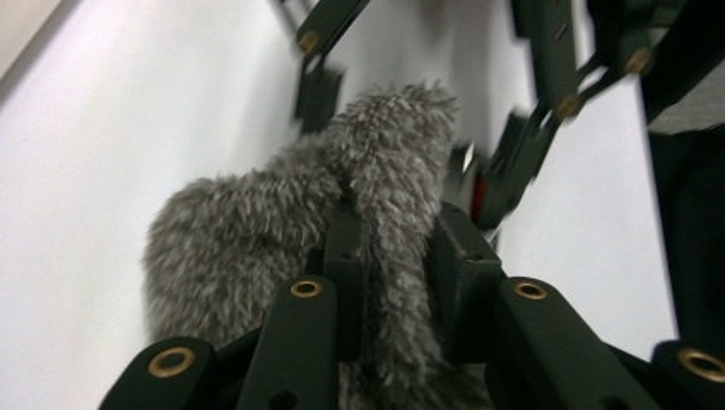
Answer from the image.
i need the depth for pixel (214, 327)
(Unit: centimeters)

9.2 cm, roughly.

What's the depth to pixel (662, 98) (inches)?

The depth is 15.9 in.

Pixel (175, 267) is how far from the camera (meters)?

Approximately 0.094 m.

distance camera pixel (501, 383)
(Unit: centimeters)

It's 6.8 cm away.

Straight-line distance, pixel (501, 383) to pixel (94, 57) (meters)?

I get 0.219 m.

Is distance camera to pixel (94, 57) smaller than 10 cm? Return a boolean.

false

